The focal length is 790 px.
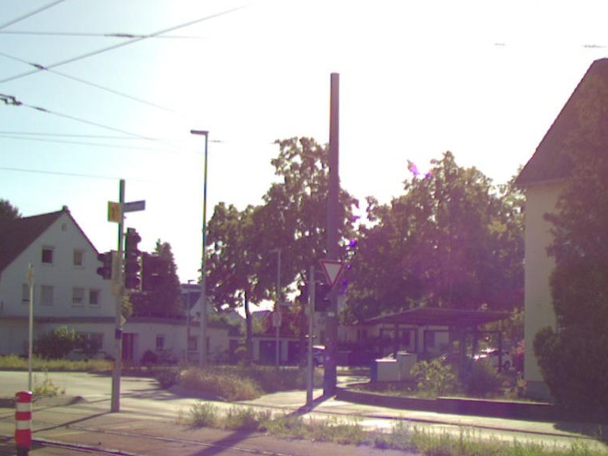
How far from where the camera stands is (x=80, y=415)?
48.0 ft

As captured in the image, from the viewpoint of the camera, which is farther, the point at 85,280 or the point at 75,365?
the point at 85,280

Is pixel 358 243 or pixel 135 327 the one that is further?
pixel 135 327

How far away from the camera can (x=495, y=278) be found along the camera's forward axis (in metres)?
52.3

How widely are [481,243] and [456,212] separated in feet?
8.11

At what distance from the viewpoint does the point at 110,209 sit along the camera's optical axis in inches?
620

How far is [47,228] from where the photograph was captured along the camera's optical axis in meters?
57.5

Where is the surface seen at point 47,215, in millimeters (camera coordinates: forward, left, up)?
(59891, 19007, 836)

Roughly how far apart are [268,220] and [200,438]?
112ft

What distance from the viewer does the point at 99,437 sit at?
1165 cm

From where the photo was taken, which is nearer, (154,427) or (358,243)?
(154,427)

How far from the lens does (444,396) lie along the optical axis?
898 inches

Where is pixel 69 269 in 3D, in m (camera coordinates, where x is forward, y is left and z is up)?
(58.43, 17.13, -3.03)

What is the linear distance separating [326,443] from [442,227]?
127ft

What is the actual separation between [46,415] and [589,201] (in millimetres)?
12694

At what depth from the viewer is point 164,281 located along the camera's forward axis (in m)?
15.7

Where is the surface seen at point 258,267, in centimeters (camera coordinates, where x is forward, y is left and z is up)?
(4552, 257, -226)

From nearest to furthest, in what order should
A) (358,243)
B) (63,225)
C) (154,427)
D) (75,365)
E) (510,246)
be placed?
(154,427) < (75,365) < (358,243) < (510,246) < (63,225)

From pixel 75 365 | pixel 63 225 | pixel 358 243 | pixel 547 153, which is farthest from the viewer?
pixel 63 225

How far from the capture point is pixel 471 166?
5784 centimetres

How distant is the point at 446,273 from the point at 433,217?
199 inches

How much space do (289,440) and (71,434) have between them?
341 cm

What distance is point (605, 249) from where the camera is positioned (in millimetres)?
17586
